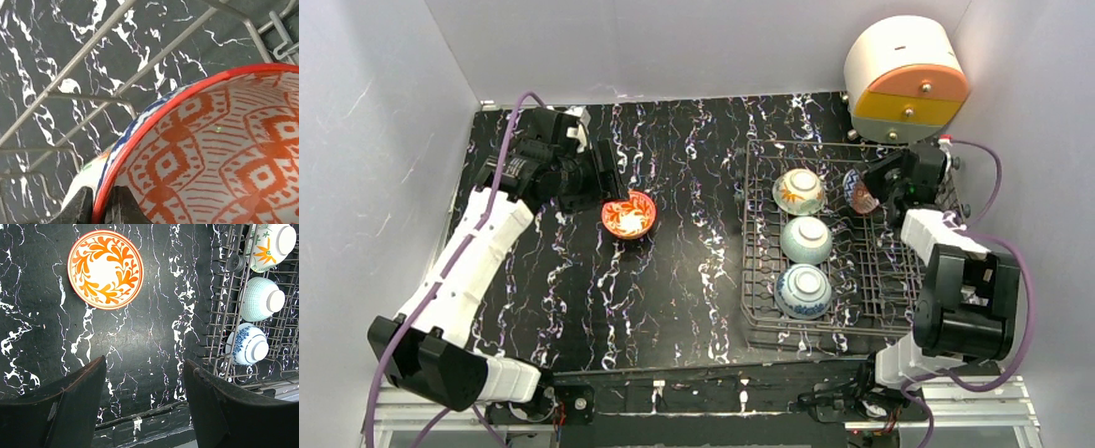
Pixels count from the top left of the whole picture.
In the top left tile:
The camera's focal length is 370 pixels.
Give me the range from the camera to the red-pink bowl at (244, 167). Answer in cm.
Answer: 17.5
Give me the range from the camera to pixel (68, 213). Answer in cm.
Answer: 10.5
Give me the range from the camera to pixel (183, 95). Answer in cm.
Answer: 12.2
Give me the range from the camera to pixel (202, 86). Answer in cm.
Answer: 12.6
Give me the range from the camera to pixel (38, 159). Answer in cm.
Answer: 40.0
